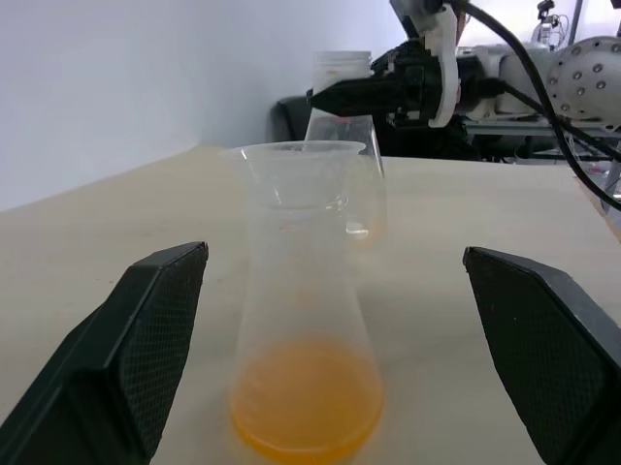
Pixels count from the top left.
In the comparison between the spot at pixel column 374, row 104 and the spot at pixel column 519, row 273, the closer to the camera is the spot at pixel column 519, row 273.
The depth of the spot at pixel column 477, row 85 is 27.7 cm.
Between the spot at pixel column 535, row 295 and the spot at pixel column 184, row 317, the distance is 7.1 cm.
